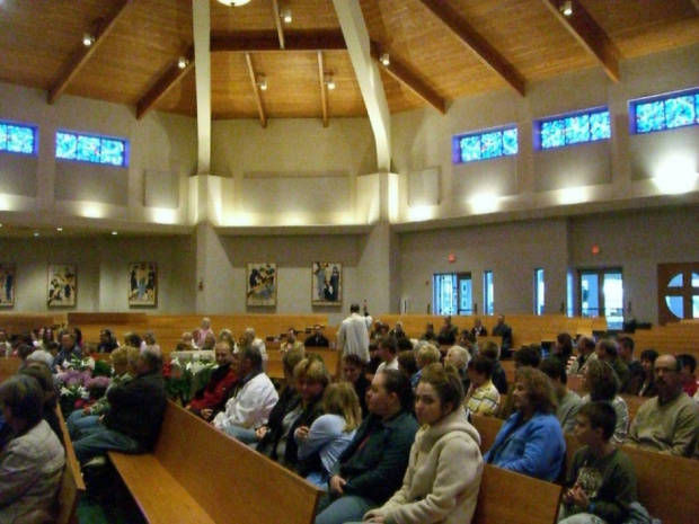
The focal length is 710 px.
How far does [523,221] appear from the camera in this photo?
1722 cm

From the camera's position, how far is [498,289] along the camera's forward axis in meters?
17.8

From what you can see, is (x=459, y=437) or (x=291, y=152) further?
(x=291, y=152)

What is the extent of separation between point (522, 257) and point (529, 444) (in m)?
14.2

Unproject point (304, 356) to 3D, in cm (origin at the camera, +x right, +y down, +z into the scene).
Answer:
(-32, 67, 505)

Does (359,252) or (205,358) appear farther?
(359,252)

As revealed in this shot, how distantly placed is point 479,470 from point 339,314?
17.4 meters

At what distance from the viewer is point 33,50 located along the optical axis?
16156 mm

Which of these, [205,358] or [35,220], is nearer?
[205,358]

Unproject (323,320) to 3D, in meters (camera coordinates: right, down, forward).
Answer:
(-0.70, 1.54, 18.73)

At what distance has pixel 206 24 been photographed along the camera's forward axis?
50.0 ft

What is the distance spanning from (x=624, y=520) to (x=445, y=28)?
13.6 m

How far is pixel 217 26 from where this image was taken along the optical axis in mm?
16578

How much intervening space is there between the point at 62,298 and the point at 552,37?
49.7 ft

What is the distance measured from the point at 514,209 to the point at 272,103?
24.5 feet

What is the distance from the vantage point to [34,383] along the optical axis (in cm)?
342

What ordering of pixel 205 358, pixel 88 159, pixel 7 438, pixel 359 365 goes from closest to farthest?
pixel 7 438 → pixel 359 365 → pixel 205 358 → pixel 88 159

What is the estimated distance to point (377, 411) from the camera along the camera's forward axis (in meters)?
3.46

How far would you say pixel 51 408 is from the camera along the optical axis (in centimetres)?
395

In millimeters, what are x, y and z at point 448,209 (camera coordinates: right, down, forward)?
(2594, -1393, 18750)

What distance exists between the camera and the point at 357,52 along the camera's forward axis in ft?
52.3

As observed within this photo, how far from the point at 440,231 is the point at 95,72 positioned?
9613 millimetres

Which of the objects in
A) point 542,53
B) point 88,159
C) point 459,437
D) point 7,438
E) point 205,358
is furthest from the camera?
point 88,159
